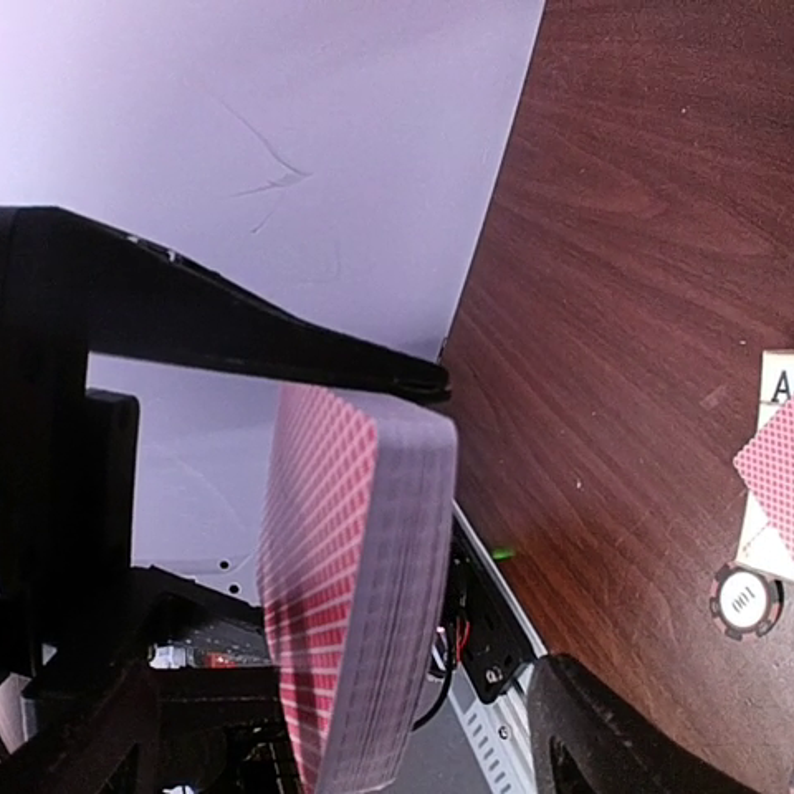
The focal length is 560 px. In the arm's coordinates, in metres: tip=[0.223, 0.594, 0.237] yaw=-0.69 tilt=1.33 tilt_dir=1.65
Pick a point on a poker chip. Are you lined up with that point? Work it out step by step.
Poker chip: at (745, 596)
Going straight down, the gripper lands at: (344, 693)
Error right in the image ≈ -0.049 m (measured in the arm's xy plane; from this camera angle, the point appears right of the landing spot)
Error up in the image ≈ -0.002 m
Image right, in the arm's axes = (cos(yaw), sin(yaw)) = (cos(-0.69), sin(-0.69)) = (0.771, -0.637)
Image up, in the arm's axes = (-sin(yaw), cos(yaw)) = (0.637, 0.771)
Move = error right * image right + error up * image up = -0.049 * (0.771, -0.637) + (-0.002) * (0.637, 0.771) = (-0.039, 0.030) m
New position = tip + move = (0.223, 0.594) + (-0.039, 0.030) = (0.184, 0.624) m
Length of the move = sqrt((-0.039)^2 + 0.030^2) = 0.049 m
Lined up (within 0.02 m)? 0.049 >= 0.02, so no
